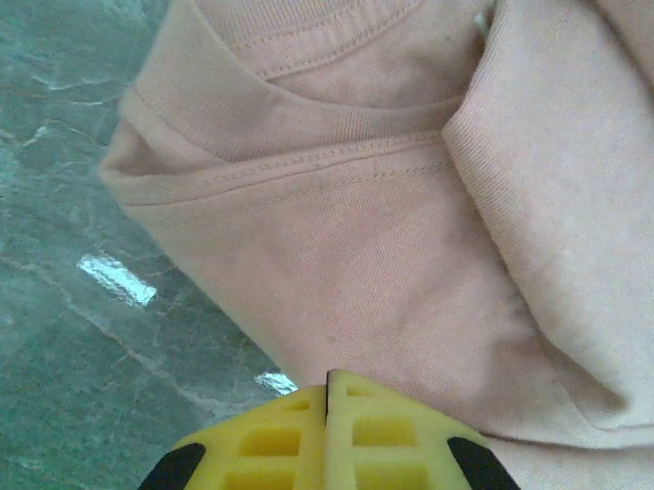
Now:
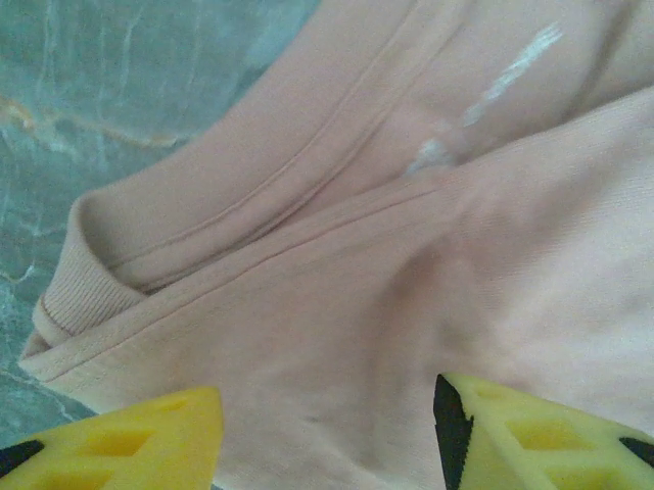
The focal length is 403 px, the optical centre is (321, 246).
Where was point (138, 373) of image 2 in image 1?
[173, 237]
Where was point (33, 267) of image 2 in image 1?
[45, 127]
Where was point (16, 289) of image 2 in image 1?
[22, 152]
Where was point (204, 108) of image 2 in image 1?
out of view
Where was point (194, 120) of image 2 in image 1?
out of view
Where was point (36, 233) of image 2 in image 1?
[52, 86]
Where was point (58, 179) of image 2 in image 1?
[85, 26]
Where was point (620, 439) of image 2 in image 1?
on the gripper
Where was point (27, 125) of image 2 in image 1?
out of view
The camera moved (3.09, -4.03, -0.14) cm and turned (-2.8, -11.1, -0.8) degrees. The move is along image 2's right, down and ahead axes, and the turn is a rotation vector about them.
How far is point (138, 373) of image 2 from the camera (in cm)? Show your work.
Match in image 1: (173, 237)
Lens distortion: small
With the camera's turn undone = (173, 237) rotated by (2.8, 11.1, 0.8) degrees = (257, 217)
Parallax in y = 217 − 373 = -156 px
Pixels from centre = 217 − 246 = -29 px
Depth = (focal length × move down − pixels from centre × move ahead) / parallax = (403 × (-4.03) − (-29) × (-0.14)) / (-156) = (-1624.09 − 4.06) / (-156) = -1628.15 / (-156) = 10.4 cm
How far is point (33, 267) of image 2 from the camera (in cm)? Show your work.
Match in image 1: (45, 127)
Lens distortion: small
With the camera's turn undone = (45, 127) rotated by (2.8, 11.1, 0.8) degrees = (146, 116)
Parallax in y = 116 − 267 = -151 px
Pixels from centre = 116 − 246 = -130 px
Depth = (focal length × move down − pixels from centre × move ahead) / parallax = (403 × (-4.03) − (-130) × (-0.14)) / (-151) = (-1624.09 − 18.2) / (-151) = -1642.29 / (-151) = 10.9 cm
